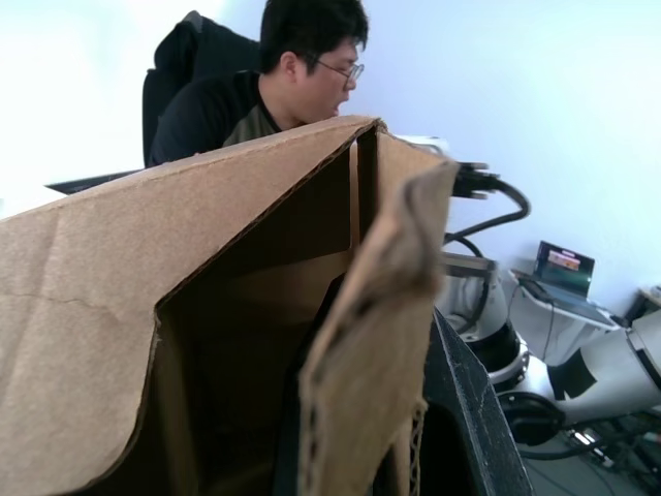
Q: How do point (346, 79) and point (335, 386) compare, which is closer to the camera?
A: Point (335, 386).
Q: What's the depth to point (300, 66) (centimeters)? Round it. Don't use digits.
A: Ninety centimetres.
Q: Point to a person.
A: (259, 93)
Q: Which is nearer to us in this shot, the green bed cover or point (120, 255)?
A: Not visible.
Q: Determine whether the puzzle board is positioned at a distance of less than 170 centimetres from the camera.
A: Not in frame.
